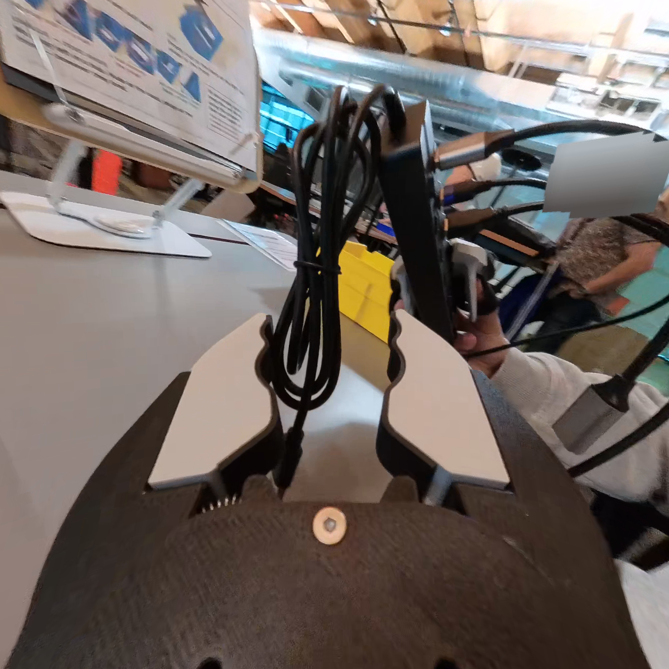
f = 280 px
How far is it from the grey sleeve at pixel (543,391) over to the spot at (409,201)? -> 29.4 centimetres
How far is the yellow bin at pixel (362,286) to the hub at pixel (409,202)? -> 34.2 centimetres
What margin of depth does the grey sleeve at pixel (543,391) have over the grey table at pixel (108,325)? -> 6.2 centimetres
